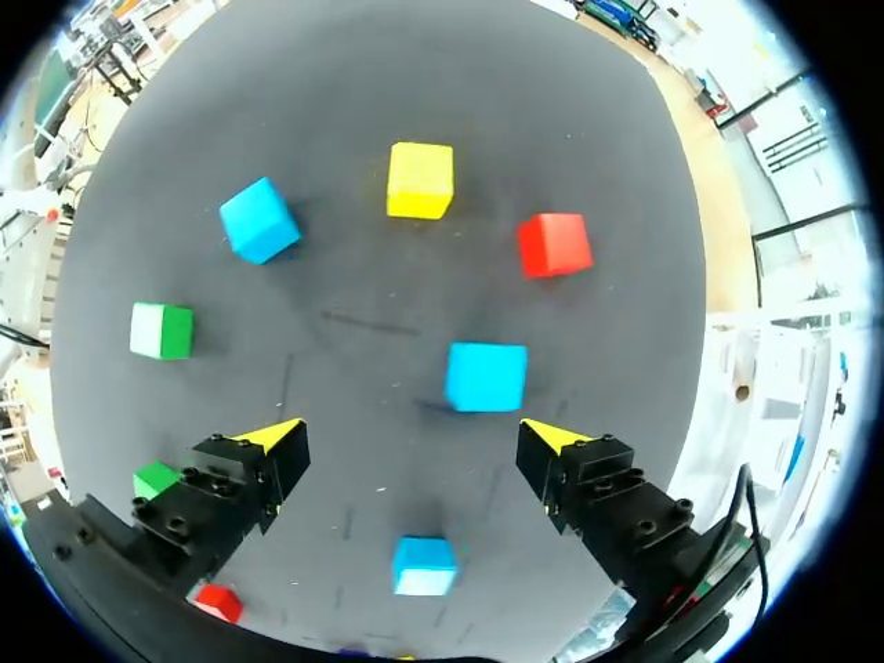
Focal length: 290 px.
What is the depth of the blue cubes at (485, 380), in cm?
13.4
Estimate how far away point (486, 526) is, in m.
0.153
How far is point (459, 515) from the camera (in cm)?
15.2
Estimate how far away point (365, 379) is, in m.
0.150
